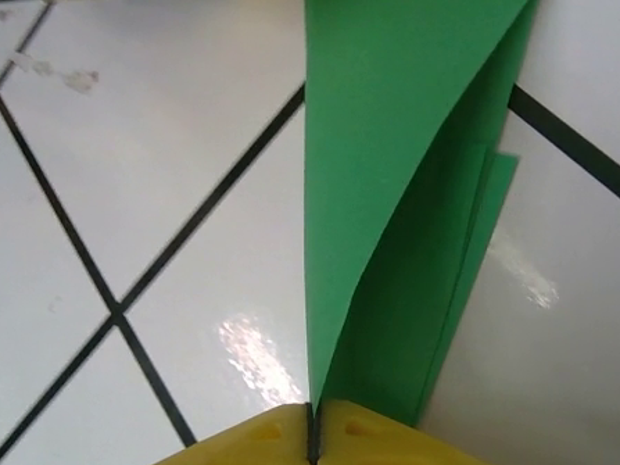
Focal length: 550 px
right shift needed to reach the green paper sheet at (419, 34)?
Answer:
yes
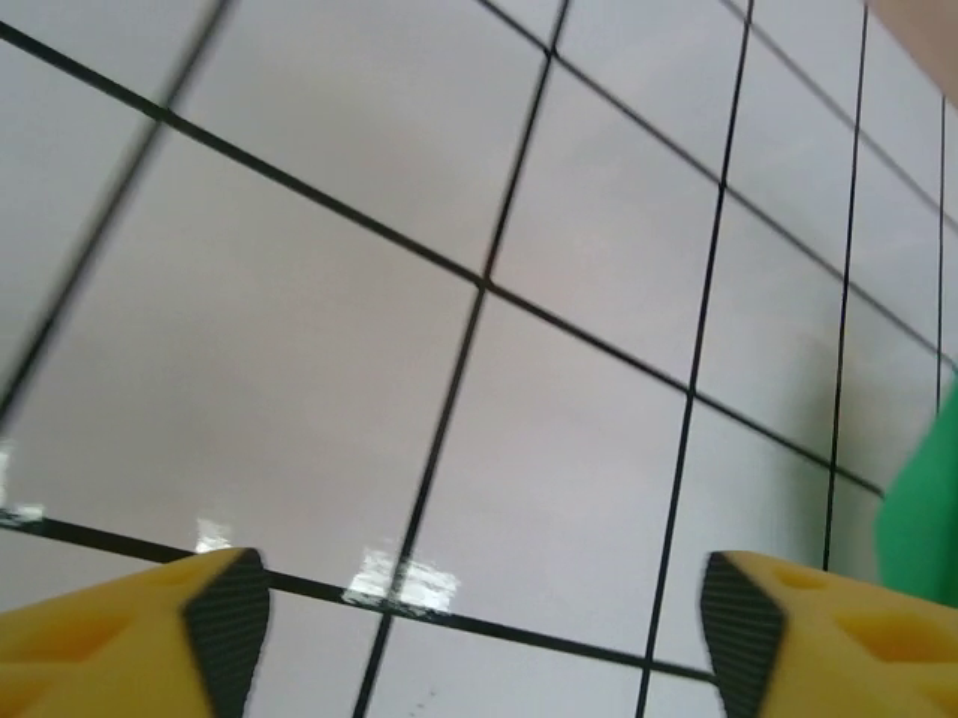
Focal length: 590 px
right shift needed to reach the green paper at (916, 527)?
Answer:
yes
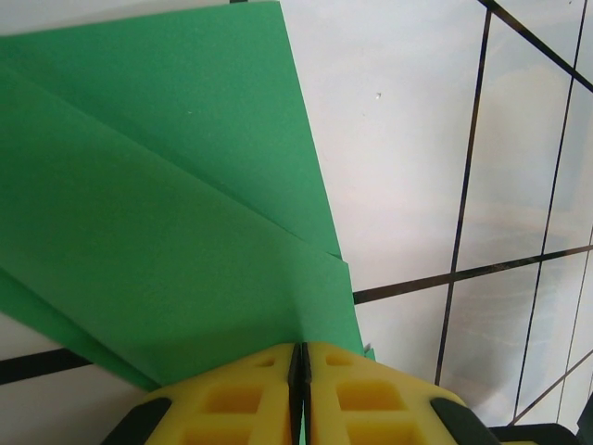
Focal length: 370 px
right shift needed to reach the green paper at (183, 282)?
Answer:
no
